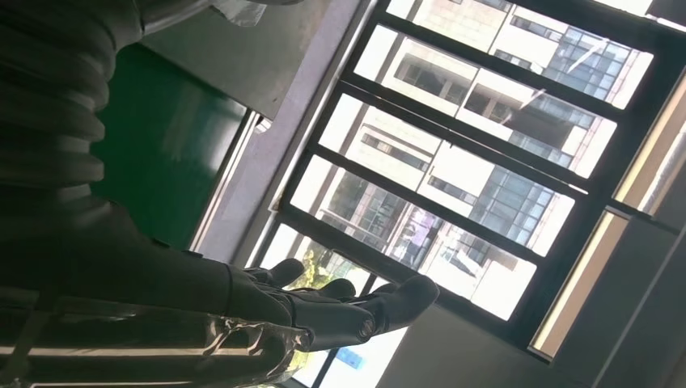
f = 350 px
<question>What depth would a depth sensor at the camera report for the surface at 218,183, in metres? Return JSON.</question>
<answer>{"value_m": 0.69}</answer>
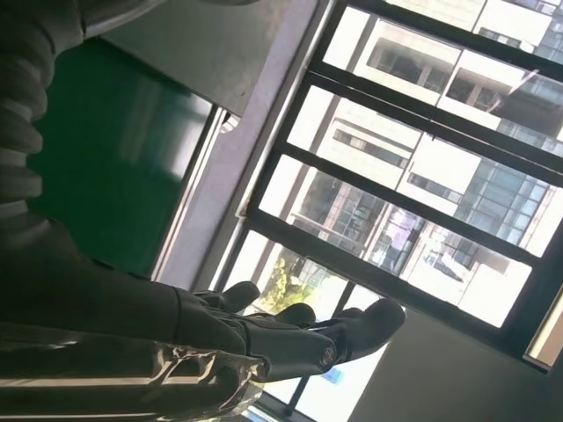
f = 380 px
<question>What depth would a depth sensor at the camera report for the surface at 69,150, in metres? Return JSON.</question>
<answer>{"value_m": 0.45}</answer>
